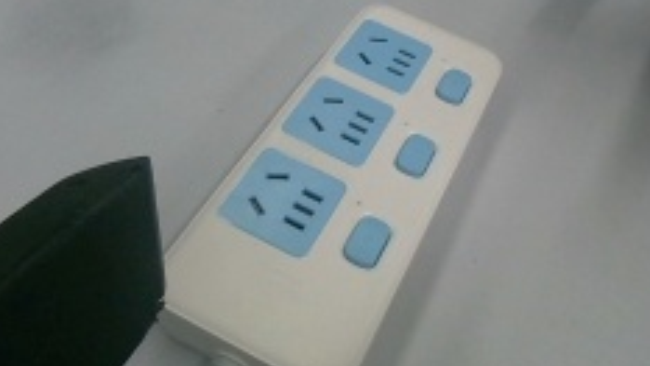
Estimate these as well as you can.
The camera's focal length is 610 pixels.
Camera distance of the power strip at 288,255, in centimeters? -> I'd say 19.9 centimeters.
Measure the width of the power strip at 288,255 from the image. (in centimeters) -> That'd be about 6.9 centimeters.
